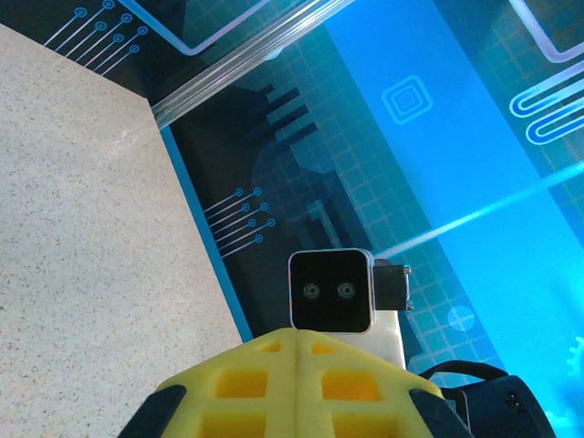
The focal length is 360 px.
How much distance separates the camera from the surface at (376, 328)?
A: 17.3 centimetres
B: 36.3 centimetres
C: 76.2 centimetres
A: 17.3 centimetres

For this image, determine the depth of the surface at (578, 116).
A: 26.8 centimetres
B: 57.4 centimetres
B: 57.4 centimetres

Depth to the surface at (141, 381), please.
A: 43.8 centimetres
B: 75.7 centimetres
A: 43.8 centimetres

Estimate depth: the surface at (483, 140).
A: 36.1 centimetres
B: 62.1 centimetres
B: 62.1 centimetres

